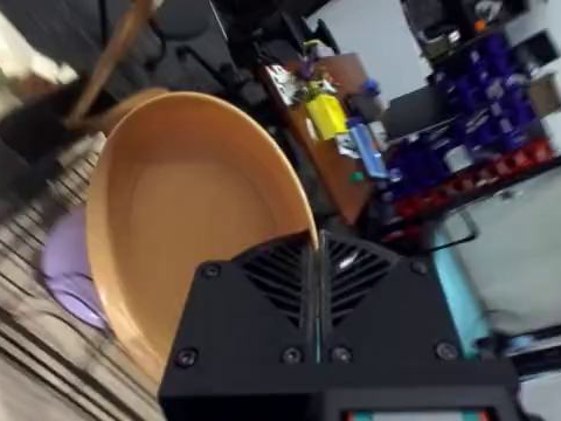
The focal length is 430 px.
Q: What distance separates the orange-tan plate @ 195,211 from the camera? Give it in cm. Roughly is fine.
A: roughly 24 centimeters
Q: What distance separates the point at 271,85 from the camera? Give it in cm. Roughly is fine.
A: roughly 160 centimeters
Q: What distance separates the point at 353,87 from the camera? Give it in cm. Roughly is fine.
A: roughly 278 centimeters
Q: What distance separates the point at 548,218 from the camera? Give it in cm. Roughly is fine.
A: roughly 244 centimeters
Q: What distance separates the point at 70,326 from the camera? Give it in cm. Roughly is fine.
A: roughly 51 centimeters
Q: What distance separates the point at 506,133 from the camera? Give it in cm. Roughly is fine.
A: roughly 400 centimeters
